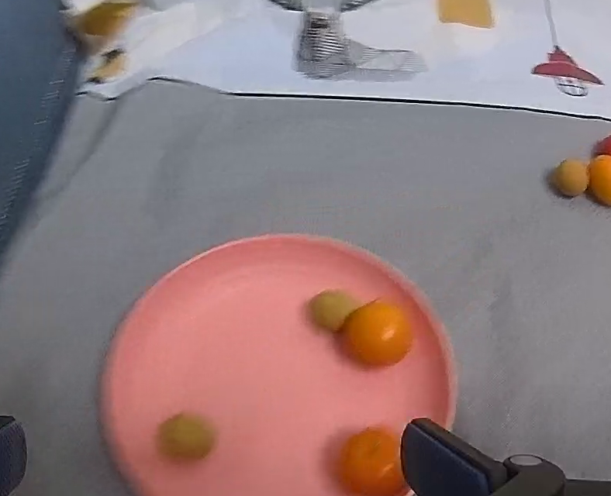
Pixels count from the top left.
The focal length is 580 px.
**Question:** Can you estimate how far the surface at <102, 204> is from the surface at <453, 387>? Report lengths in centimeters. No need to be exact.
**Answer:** 28cm

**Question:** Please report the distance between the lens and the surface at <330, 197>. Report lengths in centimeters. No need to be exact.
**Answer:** 44cm

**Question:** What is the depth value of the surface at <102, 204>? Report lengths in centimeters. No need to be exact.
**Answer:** 41cm

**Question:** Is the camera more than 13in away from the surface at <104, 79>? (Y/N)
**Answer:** Y

